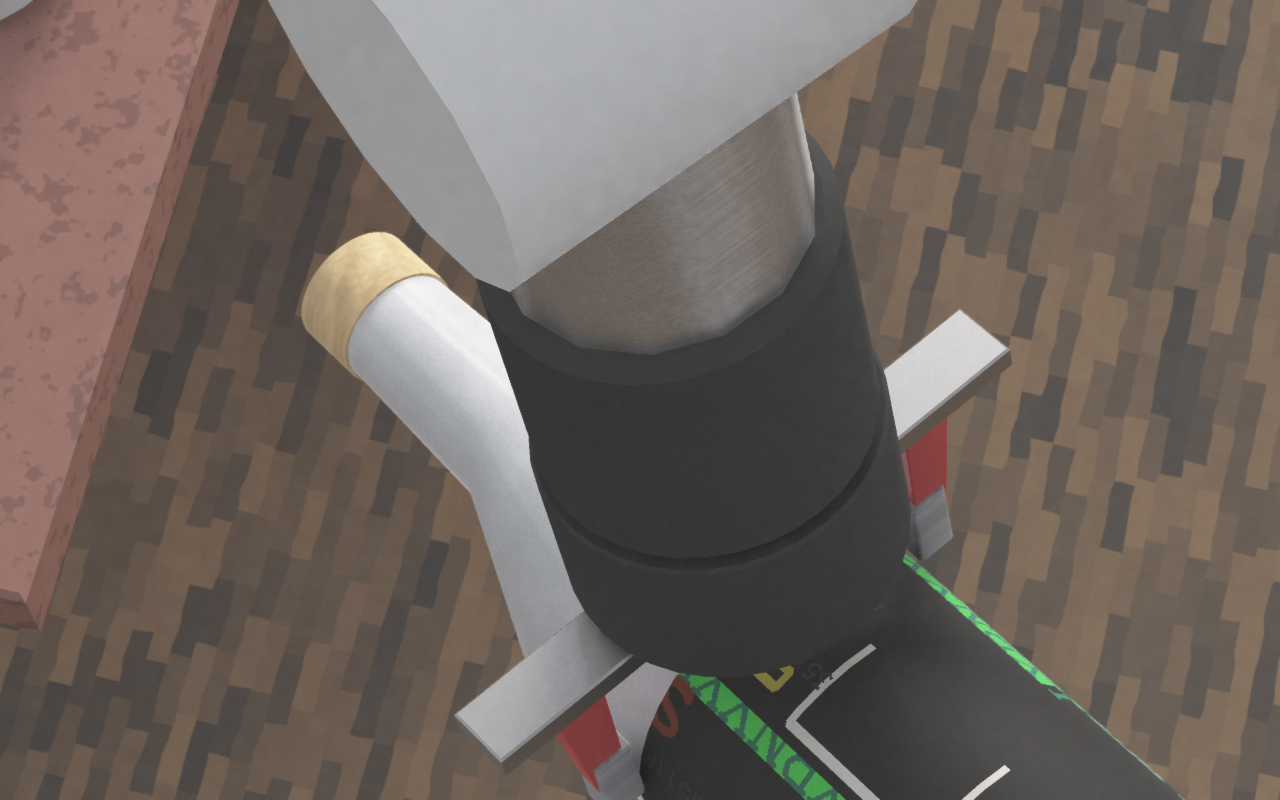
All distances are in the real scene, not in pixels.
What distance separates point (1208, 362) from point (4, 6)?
853mm

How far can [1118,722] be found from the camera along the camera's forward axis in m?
1.732

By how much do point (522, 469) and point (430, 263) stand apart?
1.036 meters

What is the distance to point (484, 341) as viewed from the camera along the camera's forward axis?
82.2 centimetres

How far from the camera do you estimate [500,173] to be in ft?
1.815

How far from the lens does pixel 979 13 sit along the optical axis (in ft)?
6.131

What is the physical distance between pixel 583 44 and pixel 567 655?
19.3cm

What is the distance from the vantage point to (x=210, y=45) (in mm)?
1106

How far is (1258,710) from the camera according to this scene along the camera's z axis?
1.733 m

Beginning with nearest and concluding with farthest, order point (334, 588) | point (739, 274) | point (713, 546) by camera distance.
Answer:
point (739, 274), point (713, 546), point (334, 588)

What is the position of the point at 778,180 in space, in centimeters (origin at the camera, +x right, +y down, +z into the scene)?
(2.3, -3.7, 61.5)

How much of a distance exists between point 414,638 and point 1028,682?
3.387 feet

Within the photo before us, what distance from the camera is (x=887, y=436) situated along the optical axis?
0.688 metres

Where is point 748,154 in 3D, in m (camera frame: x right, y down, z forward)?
(0.018, -0.040, 0.601)

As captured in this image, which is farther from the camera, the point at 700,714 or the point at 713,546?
the point at 700,714

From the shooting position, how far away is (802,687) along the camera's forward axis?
0.730 metres

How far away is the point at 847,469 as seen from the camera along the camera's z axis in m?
0.675

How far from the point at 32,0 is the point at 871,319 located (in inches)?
30.47

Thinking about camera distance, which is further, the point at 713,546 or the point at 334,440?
the point at 334,440

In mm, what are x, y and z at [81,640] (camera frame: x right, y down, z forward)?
(-264, 114, 1750)

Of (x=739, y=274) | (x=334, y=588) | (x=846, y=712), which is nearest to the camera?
(x=739, y=274)

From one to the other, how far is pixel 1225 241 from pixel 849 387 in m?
1.189

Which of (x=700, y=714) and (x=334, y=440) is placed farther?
(x=334, y=440)
